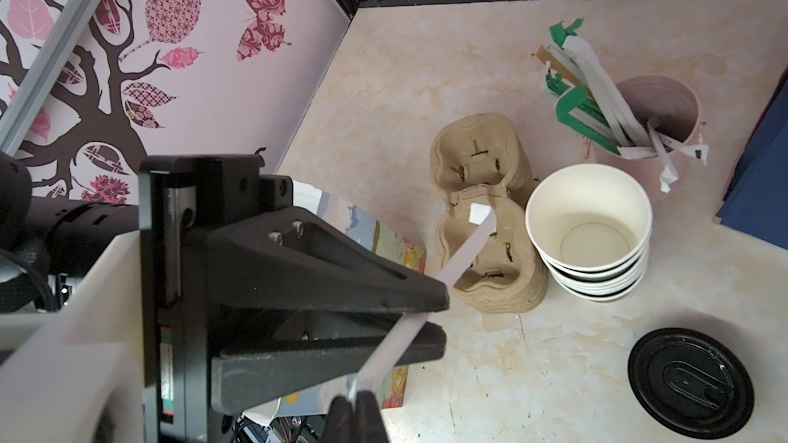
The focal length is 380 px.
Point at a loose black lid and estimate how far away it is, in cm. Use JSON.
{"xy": [690, 383], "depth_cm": 37.1}
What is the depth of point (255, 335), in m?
0.137
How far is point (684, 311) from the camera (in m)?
0.409
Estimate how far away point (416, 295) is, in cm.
13.0
